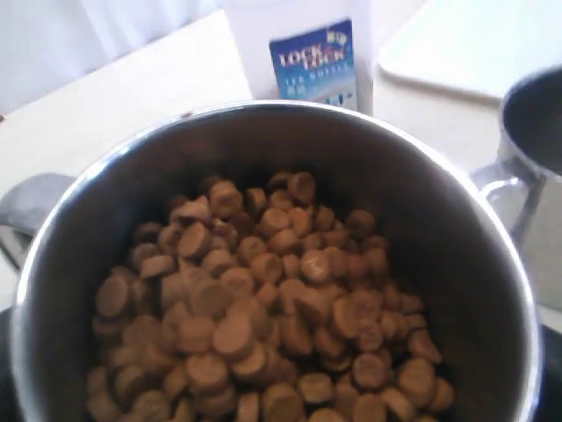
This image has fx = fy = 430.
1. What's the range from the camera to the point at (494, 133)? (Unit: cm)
Approximately 28.4 centimetres.
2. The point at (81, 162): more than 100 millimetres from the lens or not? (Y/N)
Y
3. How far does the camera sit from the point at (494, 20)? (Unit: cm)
Its depth is about 37.2 centimetres.
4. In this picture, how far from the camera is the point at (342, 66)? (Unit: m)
0.200 metres from the camera.
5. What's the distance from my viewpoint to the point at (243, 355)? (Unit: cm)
About 6.9 centimetres from the camera.
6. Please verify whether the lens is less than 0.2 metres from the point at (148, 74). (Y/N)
N
